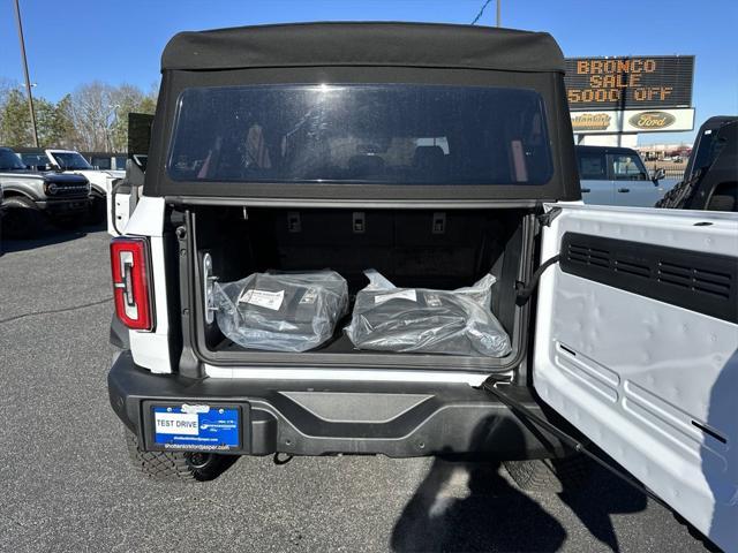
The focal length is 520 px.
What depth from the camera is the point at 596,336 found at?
1.81m

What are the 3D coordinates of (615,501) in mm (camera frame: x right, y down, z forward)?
(1239, 1134, 2639)

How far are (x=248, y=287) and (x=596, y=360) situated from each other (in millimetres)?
1561

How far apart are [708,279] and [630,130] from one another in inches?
984

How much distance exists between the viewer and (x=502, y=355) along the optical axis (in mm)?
2322

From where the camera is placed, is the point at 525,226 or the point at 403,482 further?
the point at 403,482

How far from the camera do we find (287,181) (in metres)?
2.13

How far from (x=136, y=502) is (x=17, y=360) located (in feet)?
8.63

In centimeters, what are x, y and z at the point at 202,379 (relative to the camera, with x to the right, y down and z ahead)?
(-73, 45, 230)

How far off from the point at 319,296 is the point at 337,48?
43.8 inches

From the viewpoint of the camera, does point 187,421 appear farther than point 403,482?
No

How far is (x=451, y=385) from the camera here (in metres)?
2.24

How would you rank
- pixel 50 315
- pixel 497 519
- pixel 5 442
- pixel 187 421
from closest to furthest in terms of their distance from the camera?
pixel 187 421, pixel 497 519, pixel 5 442, pixel 50 315

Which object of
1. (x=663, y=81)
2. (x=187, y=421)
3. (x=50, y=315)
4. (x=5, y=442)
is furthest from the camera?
(x=663, y=81)

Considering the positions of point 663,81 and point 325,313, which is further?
point 663,81

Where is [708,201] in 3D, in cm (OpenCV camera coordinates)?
(304, -68, 470)

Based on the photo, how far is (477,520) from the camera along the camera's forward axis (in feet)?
8.11

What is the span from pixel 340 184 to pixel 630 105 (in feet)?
81.2

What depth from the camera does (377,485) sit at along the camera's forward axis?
2738mm

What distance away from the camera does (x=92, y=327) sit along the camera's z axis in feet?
17.5

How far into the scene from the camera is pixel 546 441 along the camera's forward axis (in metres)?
2.04

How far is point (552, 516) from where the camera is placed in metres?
2.50

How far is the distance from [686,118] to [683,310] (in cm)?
2643
